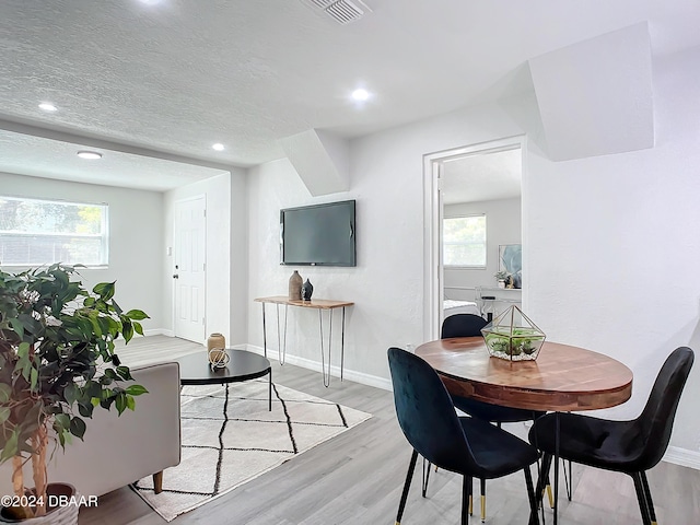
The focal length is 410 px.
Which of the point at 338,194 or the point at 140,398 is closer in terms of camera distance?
the point at 140,398

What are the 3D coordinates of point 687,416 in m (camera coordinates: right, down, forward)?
(2.01, 0.91, 2.42)

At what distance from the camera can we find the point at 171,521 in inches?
73.3

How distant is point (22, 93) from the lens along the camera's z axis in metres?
2.97

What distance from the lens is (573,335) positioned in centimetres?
279

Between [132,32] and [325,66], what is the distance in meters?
1.08

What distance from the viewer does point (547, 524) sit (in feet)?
6.03

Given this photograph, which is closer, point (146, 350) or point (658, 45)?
point (658, 45)

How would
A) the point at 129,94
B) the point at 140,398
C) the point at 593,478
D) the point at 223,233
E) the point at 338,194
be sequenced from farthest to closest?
the point at 223,233, the point at 338,194, the point at 129,94, the point at 593,478, the point at 140,398

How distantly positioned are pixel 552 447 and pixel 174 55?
2.84m

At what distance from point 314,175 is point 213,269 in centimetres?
226

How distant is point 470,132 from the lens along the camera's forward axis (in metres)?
3.32

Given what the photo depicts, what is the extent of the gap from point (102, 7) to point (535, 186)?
2.81m

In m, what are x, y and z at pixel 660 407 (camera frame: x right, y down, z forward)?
(1.12, 0.52, 1.47)

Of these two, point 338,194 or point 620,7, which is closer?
point 620,7

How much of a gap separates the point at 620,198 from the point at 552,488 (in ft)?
5.88

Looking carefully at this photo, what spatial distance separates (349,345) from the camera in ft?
13.7

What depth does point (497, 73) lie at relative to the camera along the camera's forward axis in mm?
2693

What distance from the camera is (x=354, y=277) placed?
13.6 feet

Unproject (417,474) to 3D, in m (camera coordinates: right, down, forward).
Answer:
(0.38, 1.19, 2.28)

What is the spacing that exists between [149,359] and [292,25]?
14.5 feet

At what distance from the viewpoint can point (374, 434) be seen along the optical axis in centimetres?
281

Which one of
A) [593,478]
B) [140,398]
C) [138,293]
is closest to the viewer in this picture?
[140,398]
